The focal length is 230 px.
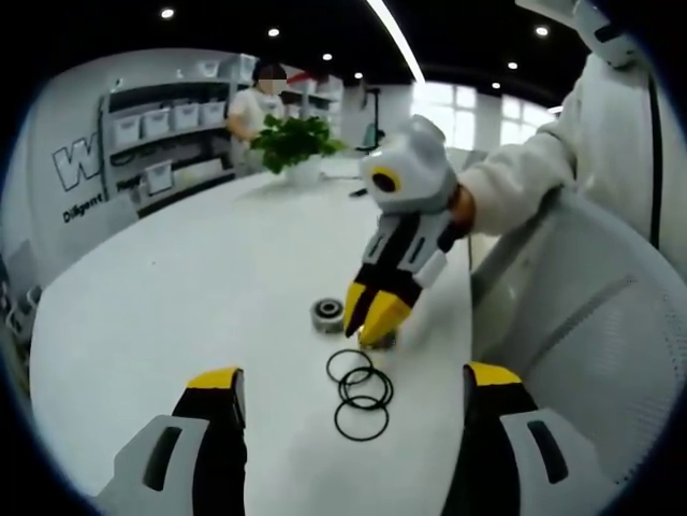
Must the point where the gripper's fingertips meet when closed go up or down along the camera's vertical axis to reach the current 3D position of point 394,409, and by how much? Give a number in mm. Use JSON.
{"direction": "down", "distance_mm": 65}

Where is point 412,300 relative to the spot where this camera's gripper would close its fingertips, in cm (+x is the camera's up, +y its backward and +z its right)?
(2.9, -6.4, 4.7)

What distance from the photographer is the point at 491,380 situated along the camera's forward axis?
0.080 metres

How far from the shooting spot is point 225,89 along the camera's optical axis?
5.659 ft

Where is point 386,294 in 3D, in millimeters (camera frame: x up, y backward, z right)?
(-24, -179, 29)

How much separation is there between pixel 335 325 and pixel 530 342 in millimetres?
223

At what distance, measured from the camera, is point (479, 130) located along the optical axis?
12.197 feet

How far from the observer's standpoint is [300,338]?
0.235m

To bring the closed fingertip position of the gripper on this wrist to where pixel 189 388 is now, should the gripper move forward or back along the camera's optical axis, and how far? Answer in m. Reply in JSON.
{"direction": "back", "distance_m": 0.045}

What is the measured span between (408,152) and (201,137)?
291.3 centimetres

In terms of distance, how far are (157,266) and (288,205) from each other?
0.398 meters

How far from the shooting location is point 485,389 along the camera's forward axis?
2.95 inches

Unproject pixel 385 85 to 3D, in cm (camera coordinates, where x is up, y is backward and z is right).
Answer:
(403.0, -396.3, 79.6)

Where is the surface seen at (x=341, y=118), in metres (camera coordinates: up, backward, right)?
(3.234, -4.355, -0.194)

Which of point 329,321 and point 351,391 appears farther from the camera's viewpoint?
point 329,321

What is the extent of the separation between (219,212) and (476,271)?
2.312ft

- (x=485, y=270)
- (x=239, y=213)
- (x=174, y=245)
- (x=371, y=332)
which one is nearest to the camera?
(x=371, y=332)

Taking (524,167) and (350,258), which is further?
(350,258)

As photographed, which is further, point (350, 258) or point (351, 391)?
point (350, 258)

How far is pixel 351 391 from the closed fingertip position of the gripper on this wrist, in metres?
0.087

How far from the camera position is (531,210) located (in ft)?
0.723

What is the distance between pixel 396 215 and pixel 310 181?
715 millimetres

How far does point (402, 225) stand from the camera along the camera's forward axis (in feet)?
0.707

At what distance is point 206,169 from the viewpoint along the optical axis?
201.0 cm

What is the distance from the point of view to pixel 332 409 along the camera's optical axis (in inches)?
6.55

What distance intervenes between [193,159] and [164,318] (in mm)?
2709

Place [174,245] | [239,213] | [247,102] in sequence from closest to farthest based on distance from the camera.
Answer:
[174,245] < [239,213] < [247,102]
